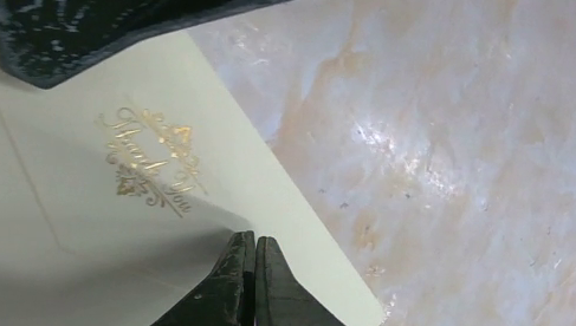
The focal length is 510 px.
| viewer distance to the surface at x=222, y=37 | 13.7 centimeters |
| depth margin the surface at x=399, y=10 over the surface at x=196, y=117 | 3.4 centimeters |
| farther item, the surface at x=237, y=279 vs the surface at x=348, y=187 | The surface at x=348, y=187 |
